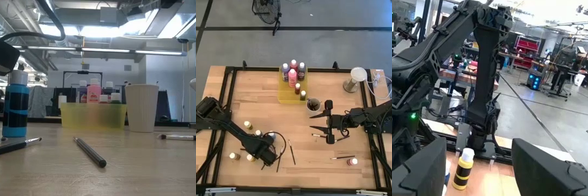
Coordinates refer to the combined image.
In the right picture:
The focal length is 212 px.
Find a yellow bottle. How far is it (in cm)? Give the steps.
Location: (462, 168)
Edges: (459, 189), (469, 147)
Size in pixels = √((469 − 459)² + (189 − 147)²) = 43 px
True size ≈ 10.5 cm
Distance from the camera = focal length × true size / size in pixels = 212 × 10.5 / 43 = 51.8 cm
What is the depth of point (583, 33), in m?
5.130
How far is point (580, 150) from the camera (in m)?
3.041
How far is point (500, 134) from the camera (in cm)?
291.8
